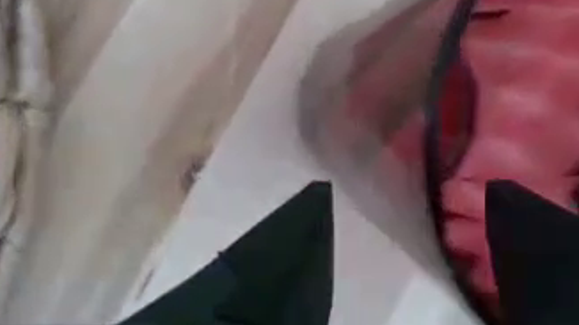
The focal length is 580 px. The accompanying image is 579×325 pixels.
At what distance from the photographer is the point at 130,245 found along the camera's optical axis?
0.181 m

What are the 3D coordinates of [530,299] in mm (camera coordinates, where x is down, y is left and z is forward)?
(19, -34, 80)

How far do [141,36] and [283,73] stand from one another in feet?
0.144

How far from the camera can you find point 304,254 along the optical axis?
3.01 inches

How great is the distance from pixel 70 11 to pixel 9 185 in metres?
0.050

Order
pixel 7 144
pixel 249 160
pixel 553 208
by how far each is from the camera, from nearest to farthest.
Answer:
1. pixel 553 208
2. pixel 7 144
3. pixel 249 160

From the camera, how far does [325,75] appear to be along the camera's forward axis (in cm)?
18.6

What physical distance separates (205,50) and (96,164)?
0.150ft

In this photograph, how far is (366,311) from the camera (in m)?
0.202

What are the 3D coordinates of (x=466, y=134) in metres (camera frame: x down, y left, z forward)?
(-0.009, -0.055, 0.174)

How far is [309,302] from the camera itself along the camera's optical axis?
81 millimetres

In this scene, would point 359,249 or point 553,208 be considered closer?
point 553,208

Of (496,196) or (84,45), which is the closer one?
(496,196)

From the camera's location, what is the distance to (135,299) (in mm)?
184

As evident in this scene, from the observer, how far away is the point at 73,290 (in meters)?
0.179

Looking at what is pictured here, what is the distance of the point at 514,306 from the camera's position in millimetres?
86

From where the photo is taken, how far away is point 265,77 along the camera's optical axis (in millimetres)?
183

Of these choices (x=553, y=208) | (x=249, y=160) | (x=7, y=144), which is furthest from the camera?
(x=249, y=160)

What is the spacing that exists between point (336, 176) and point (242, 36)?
0.055 metres

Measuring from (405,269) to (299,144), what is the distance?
0.194ft

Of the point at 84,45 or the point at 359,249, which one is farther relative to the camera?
the point at 359,249

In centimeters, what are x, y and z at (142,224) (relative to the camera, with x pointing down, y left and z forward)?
(1.8, 4.3, 18.1)
